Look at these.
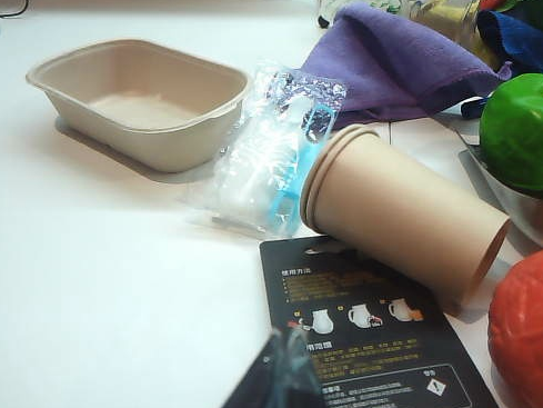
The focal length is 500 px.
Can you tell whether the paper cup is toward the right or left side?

Right

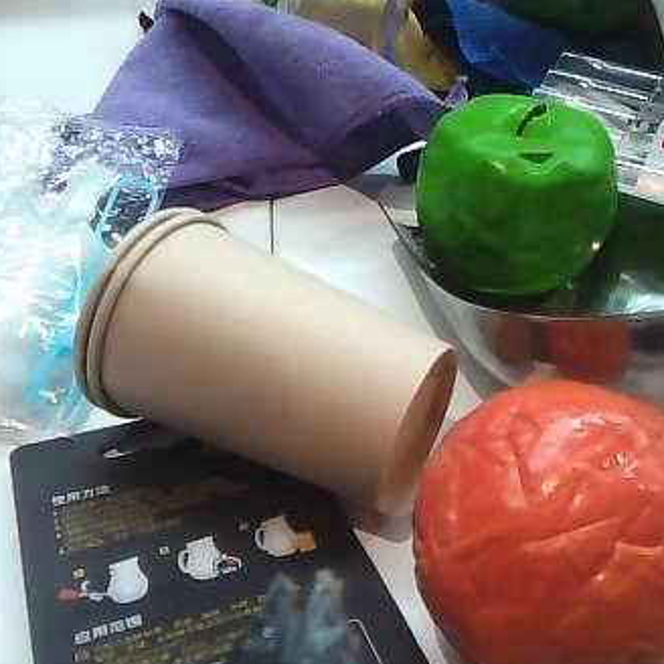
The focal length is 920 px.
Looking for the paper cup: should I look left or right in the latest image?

Left

